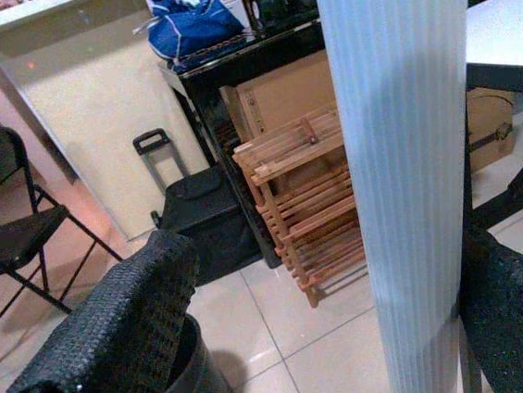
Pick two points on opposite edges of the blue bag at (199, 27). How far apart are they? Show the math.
Physical size ≈ 30.7 cm
Endpoints: (148, 27), (242, 27)
Apparent size = 242 - 148 = 94 px
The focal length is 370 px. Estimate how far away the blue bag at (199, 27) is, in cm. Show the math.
Depth = focal length × physical size / apparent size = 370 × 30.7 / 94 = 120.8 cm
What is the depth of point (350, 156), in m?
0.07
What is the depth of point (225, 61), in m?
0.96
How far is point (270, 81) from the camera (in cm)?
103.6
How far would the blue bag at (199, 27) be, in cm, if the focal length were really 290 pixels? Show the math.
Depth = focal length × physical size / apparent size = 290 × 30.7 / 94 = 94.7 cm
